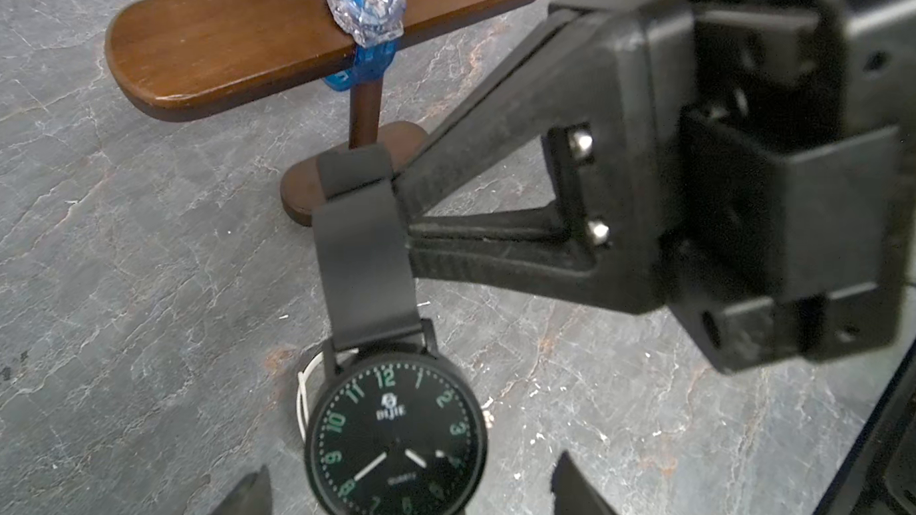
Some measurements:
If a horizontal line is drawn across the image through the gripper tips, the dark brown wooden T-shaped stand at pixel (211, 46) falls above it.
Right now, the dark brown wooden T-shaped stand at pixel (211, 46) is 177 mm from the gripper tips.
